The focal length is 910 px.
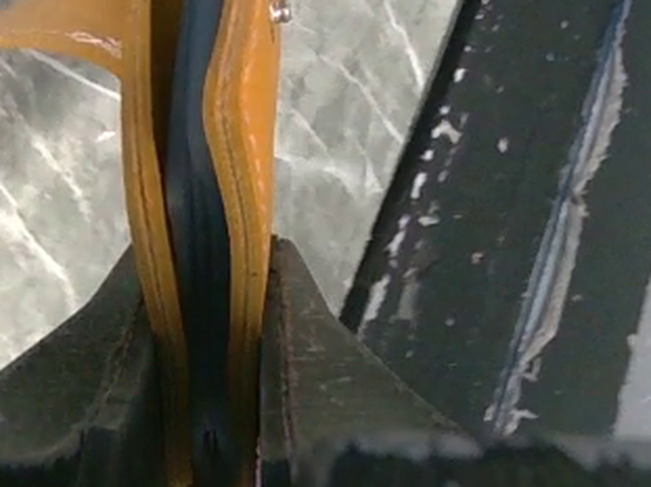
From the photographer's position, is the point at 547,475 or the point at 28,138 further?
the point at 28,138

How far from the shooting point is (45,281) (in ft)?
0.74

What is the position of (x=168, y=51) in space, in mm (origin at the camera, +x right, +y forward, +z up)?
(-19, 105, 23)

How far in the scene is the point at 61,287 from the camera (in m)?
0.23

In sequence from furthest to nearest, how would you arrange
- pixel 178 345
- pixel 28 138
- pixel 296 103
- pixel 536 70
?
pixel 536 70
pixel 296 103
pixel 28 138
pixel 178 345

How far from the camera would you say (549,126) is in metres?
0.33

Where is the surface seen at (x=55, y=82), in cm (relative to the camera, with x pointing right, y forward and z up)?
(-7.0, 22.7, 4.2)

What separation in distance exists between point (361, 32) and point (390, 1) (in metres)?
0.02

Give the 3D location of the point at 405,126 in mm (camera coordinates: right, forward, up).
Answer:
(25, 294, 38)

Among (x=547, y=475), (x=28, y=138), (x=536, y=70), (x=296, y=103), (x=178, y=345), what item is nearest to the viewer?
(x=547, y=475)

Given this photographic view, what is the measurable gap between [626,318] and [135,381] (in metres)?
0.29

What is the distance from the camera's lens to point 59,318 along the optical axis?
0.23 meters

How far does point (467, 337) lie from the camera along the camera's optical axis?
306 millimetres

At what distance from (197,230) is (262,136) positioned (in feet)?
0.04

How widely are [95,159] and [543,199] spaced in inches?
6.58

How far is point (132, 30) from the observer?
0.10m

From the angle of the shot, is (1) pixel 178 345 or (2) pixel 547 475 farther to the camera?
(1) pixel 178 345

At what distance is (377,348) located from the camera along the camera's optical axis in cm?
28.5

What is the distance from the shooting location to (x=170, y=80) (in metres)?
0.10

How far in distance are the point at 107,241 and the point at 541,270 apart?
6.25 inches

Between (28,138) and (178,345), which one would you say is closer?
(178,345)

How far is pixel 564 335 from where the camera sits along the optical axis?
1.068ft

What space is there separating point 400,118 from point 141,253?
0.20m
